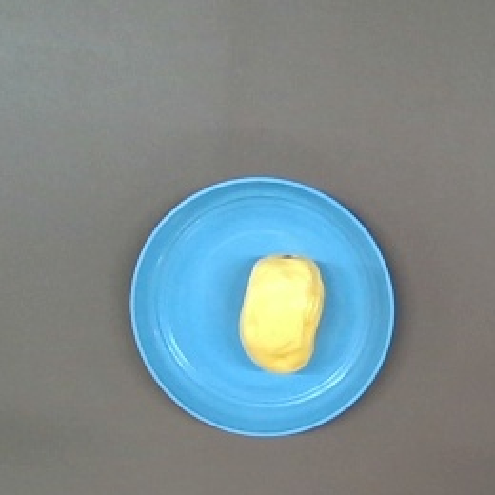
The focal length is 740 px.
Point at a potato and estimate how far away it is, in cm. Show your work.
Position in the image: (284, 294)
Endpoints: (269, 369), (293, 255)
Size in pixels = sqrt((293 - 269)^2 + (369 - 255)^2) = 116 px
Real size ≈ 8.6 cm
Depth = focal length * real size / size in pixels = 740 * 8.6 / 116 = 54.9 cm
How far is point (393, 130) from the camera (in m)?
0.549
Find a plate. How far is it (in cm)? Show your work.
Position in the image: (195, 259)
Endpoints: (130, 306), (393, 306)
Size in pixels = 393 - 130 = 263 px
Real size ≈ 20.0 cm
Depth = focal length * real size / size in pixels = 740 * 20.0 / 263 = 56.3 cm
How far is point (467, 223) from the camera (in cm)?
56.6
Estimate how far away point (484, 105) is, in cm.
54.5
